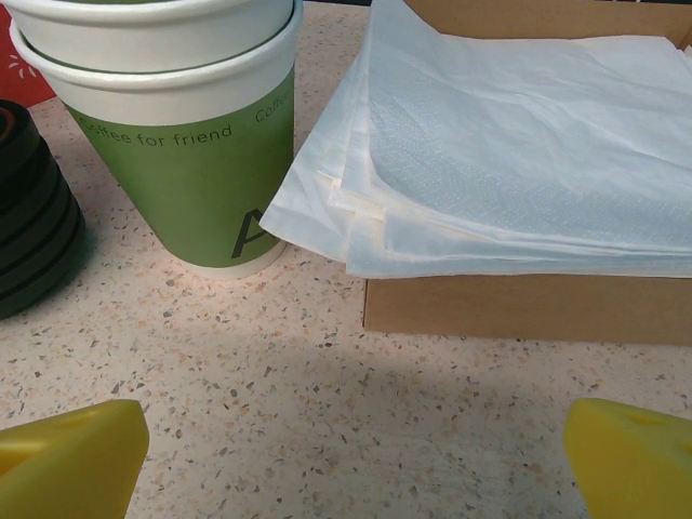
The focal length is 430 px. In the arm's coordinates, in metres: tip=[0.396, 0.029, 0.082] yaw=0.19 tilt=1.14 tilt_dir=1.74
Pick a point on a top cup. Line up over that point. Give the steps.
Top cup: pixel (174, 35)
Where the gripper would land: (346, 490)
Offset right in the image ~ -0.047 m
Offset up in the image ~ 0.080 m
Image right, in the arm's axes = (cos(yaw), sin(yaw)) = (cos(0.19), sin(0.19)) = (0.982, 0.189)
Image up, in the arm's axes = (-sin(yaw), cos(yaw)) = (-0.189, 0.982)
Move = offset right * image right + offset up * image up = -0.047 * (0.982, 0.189) + 0.080 * (-0.189, 0.982) = (-0.061, 0.070) m
Goal = tip + move = (0.396, 0.029) + (-0.061, 0.070) = (0.335, 0.099) m
Distance to move = sqrt((-0.061)**2 + 0.070**2) = 0.093 m
Lined up already (within 0.02 m)? 0.093 >= 0.02, so no
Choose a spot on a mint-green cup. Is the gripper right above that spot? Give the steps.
Mint-green cup: pixel (196, 141)
Where the gripper would land: (346, 490)
Offset right in the image ~ -0.049 m
Offset up in the image ~ 0.083 m
Image right, in the arm's axes = (cos(yaw), sin(yaw)) = (cos(0.19), sin(0.19)) = (0.982, 0.189)
Image up, in the arm's axes = (-sin(yaw), cos(yaw)) = (-0.189, 0.982)
Move = offset right * image right + offset up * image up = -0.049 * (0.982, 0.189) + 0.083 * (-0.189, 0.982) = (-0.064, 0.072) m
Goal = tip + move = (0.396, 0.029) + (-0.064, 0.072) = (0.332, 0.101) m
Distance to move = sqrt((-0.064)**2 + 0.072**2) = 0.096 m
Lined up (within 0.02 m)? 0.096 >= 0.02, so no
